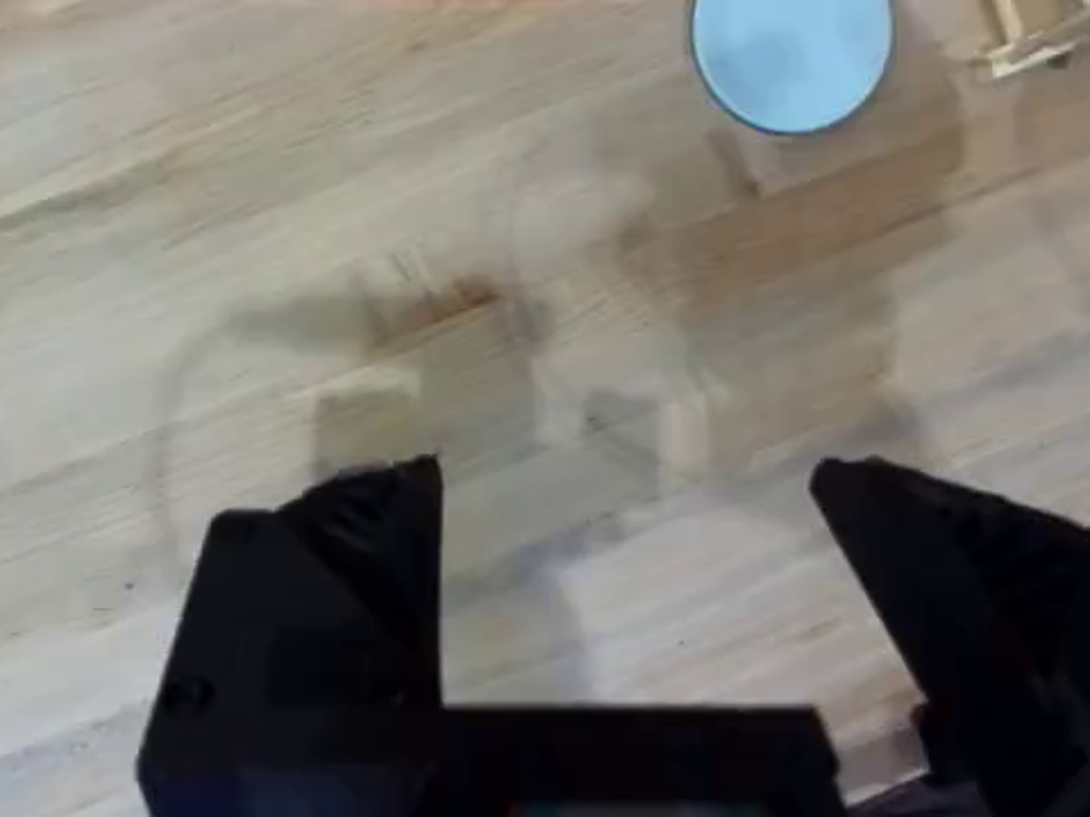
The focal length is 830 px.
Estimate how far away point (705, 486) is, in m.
0.482
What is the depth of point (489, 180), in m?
0.466
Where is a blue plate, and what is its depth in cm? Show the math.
Location: (793, 55)
Opposite edges: (698, 66), (886, 66)
Apparent size = 886 − 698 = 188 px
Actual size ≈ 10.9 cm
Distance from the camera = focal length × actual size / apparent size = 830 × 10.9 / 188 = 48.1 cm
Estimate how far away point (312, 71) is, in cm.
45.7
